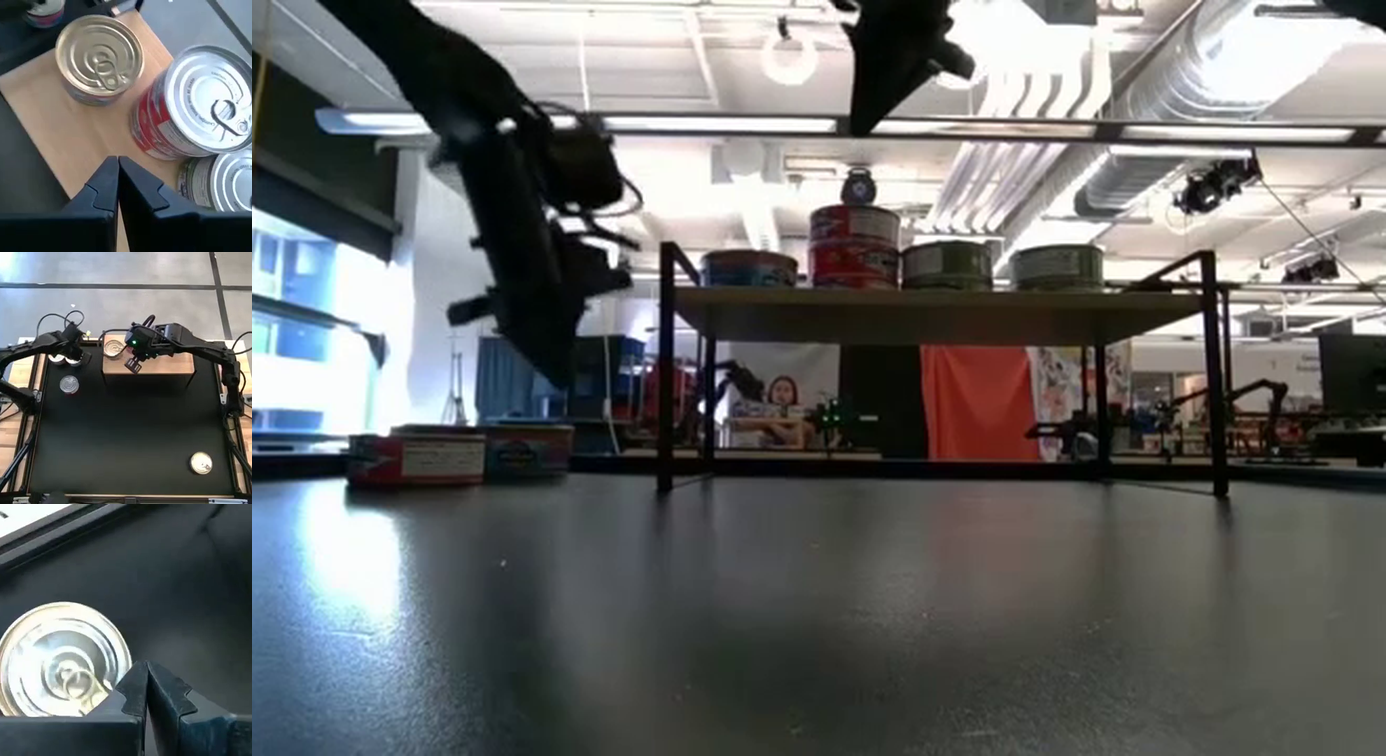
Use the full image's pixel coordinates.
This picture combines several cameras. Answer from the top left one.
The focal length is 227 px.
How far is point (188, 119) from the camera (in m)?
0.170
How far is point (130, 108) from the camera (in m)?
0.267
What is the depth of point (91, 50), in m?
0.219
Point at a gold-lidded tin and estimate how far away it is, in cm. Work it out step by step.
Position in the image: (99, 57)
Edge pixels: (77, 19), (121, 93)
Apparent size = √((121 − 77)² + (93 − 19)²) = 86 px
Real size ≈ 8.3 cm
Distance from the camera = focal length × real size / apparent size = 227 × 8.3 / 86 = 21.9 cm
